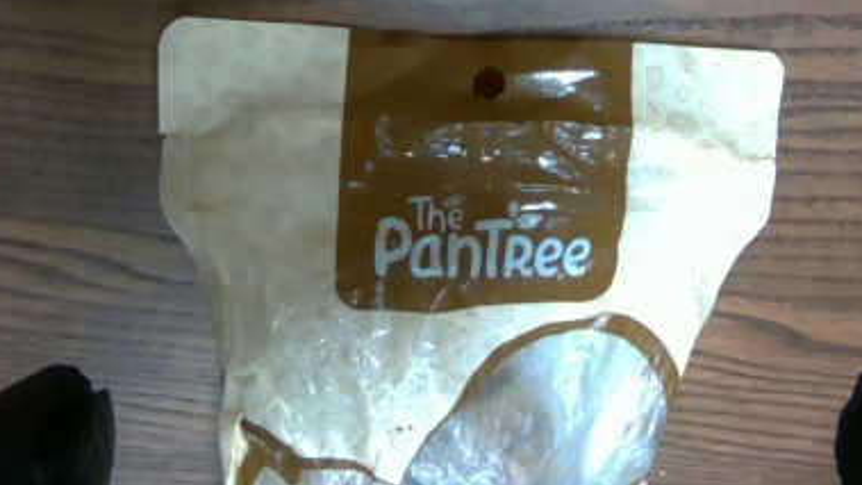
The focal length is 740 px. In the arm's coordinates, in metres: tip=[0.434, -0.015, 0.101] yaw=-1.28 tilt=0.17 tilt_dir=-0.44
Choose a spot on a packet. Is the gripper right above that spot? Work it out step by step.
Packet: at (465, 208)
Spot straight below the gripper: (407, 183)
Gap right in the picture ≈ 0.013 m
Gap up in the picture ≈ -0.006 m
Picture right, in the arm's axes = (cos(yaw), sin(yaw)) = (cos(-1.28), sin(-1.28)) = (0.287, -0.958)
Picture up, in the arm's axes = (-sin(yaw), cos(yaw)) = (0.958, 0.287)
Move = gap right · picture right + gap up · picture up = 0.013 · (0.287, -0.958) + (-0.006) · (0.958, 0.287) = (-0.002, -0.014) m
Target = tip + move = (0.434, -0.015) + (-0.002, -0.014) = (0.432, -0.029) m
Length of the move = √((-0.002)² + (-0.014)²) = 0.014 m
Lined up (within 0.02 m)? 0.014 < 0.02, so yes
